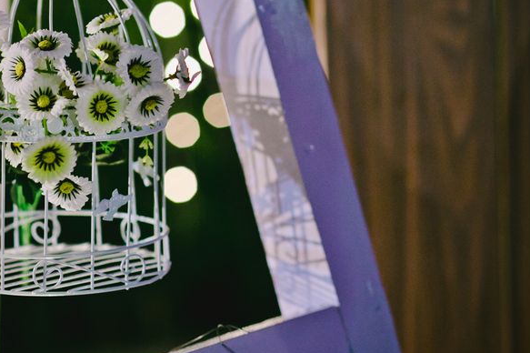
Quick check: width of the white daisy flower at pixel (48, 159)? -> about 3.6 cm
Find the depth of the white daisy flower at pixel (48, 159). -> about 63.7 cm
